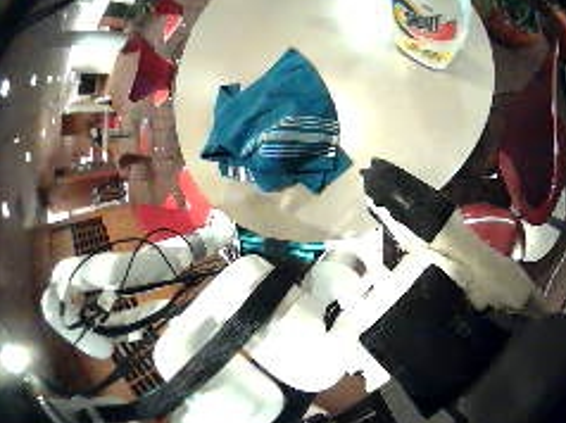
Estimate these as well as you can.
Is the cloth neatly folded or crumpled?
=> The cloth is crumpled.
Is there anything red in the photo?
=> Yes, there are red chairs around the table.
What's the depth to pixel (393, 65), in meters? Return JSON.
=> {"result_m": 0.213}
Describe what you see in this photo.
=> A round, pale table holds some fabric and a container with a colourful label. White robot arm parts with black cables fill the lower part of the view. Red chairs and an indoor space with a wooden floor can be seen around the table.
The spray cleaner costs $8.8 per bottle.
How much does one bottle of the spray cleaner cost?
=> $8.8 per bottle
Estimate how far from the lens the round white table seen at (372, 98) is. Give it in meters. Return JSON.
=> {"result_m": 0.253}
